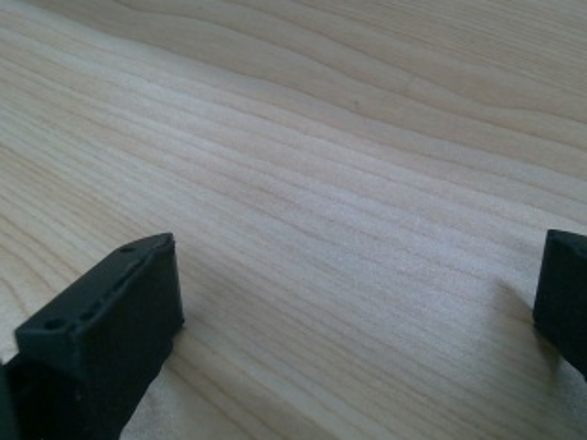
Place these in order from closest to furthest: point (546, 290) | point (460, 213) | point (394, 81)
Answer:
point (546, 290) < point (460, 213) < point (394, 81)

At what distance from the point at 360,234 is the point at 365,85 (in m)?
0.055

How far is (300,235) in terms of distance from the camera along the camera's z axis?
0.366 feet

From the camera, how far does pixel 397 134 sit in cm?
12.5

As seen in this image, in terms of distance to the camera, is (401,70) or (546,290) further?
(401,70)

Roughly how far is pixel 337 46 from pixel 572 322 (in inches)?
4.53

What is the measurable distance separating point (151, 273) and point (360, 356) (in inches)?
2.03

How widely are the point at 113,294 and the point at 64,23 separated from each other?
138 mm

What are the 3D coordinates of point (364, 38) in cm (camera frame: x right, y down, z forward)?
(2.6, -6.6, 14.6)

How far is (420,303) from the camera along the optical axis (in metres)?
0.101

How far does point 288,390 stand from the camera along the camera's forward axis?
3.69 inches

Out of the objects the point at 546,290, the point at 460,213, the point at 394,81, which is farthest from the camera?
the point at 394,81

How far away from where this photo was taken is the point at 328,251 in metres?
0.109

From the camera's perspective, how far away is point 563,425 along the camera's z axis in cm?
8.6

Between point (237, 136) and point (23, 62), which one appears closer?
point (237, 136)

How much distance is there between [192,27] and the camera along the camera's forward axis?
0.154 metres

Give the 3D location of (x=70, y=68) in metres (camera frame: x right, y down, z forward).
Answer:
(-0.077, -0.052, 0.146)

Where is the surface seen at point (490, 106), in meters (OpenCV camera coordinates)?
(0.064, -0.037, 0.129)

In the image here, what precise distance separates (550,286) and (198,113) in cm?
11.0

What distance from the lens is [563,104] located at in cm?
12.8

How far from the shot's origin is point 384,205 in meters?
0.114

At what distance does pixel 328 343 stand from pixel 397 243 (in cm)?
3.2

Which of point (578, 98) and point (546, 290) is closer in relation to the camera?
point (546, 290)
